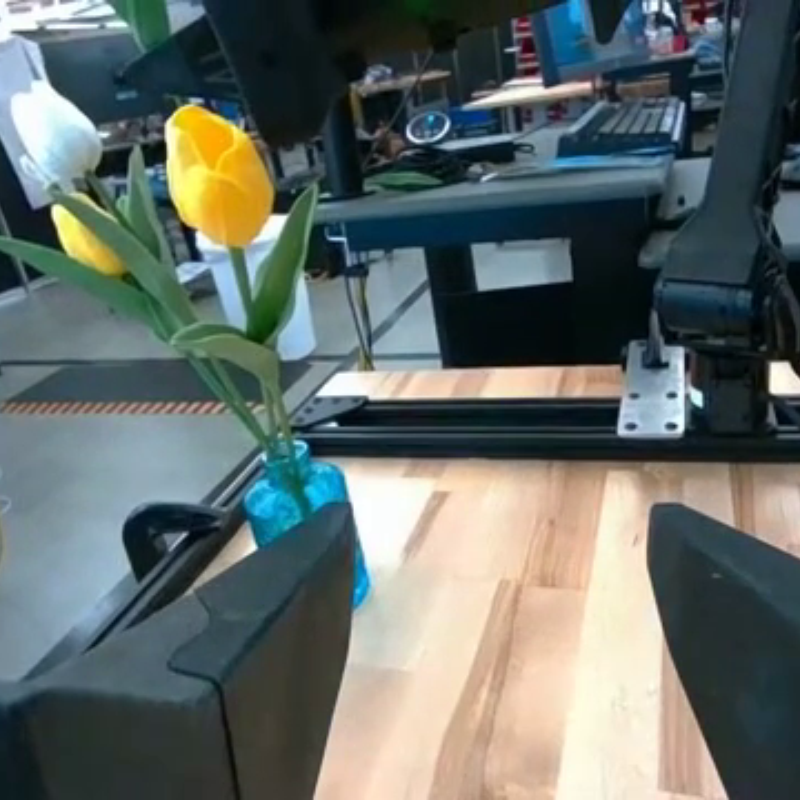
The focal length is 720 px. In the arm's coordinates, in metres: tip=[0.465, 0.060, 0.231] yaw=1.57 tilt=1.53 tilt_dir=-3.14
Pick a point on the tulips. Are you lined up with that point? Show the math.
Tulips: pixel (216, 172)
Going straight down, the gripper lands: below the picture
Offset right in the picture: about -0.073 m
Offset up in the picture: about 0.142 m
Picture right, in the arm's axes = (cos(yaw), sin(yaw)) = (cos(1.57), sin(1.57)) = (0.001, 1.000)
Picture up, in the arm's axes = (-sin(yaw), cos(yaw)) = (-1.000, 0.001)
Move = offset right * picture right + offset up * picture up = -0.073 * (0.001, 1.000) + 0.142 * (-1.000, 0.001) = (-0.142, -0.073) m
Target = tip + move = (0.465, 0.060) + (-0.142, -0.073) = (0.323, -0.013) m
Length of the move = sqrt((-0.142)^2 + (-0.073)^2) = 0.160 m
Lined up (within 0.02 m)? 0.160 >= 0.02, so no
